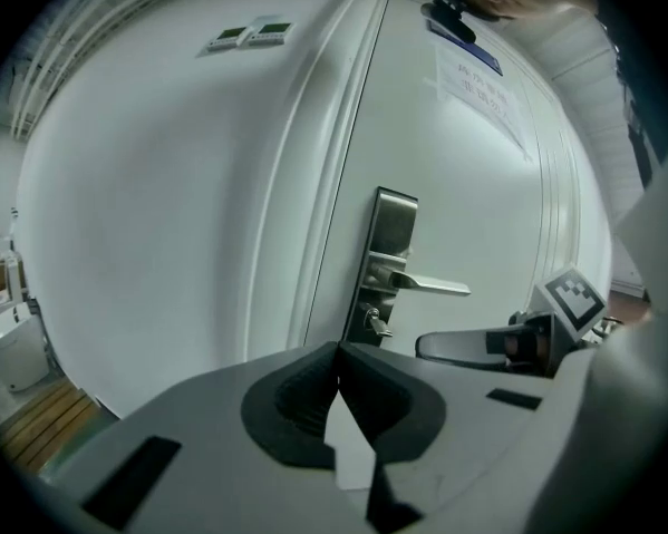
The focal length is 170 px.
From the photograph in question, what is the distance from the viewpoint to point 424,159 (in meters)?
0.235

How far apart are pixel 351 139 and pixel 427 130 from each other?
5.77 inches

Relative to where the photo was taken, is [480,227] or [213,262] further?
[480,227]

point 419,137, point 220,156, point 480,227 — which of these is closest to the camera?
point 220,156

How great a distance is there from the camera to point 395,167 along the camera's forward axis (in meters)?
0.234

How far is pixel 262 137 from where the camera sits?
20.3 centimetres

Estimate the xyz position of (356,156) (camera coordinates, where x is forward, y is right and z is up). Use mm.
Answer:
(228, 34, 169)

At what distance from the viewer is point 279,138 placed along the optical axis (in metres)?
0.189

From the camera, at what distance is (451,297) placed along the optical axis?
276mm

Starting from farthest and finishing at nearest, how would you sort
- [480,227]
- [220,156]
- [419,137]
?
[480,227] → [419,137] → [220,156]

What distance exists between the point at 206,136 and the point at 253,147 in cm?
10.1

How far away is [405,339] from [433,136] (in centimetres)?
37.2

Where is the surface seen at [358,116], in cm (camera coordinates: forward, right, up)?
(21.7, 4.1, 24.6)

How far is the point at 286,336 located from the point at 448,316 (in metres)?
0.298

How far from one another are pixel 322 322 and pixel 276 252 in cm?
13.1

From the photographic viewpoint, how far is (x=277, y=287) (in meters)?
0.234

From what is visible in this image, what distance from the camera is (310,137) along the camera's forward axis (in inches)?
7.95

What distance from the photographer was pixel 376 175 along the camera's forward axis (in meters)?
0.234

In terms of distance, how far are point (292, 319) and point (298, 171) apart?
0.218m

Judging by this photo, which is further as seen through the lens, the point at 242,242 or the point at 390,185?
the point at 390,185

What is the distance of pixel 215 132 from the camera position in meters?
0.196

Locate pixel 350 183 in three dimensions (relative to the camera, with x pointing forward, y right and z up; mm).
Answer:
(234, 25, 125)

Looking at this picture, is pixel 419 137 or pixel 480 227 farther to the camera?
pixel 480 227
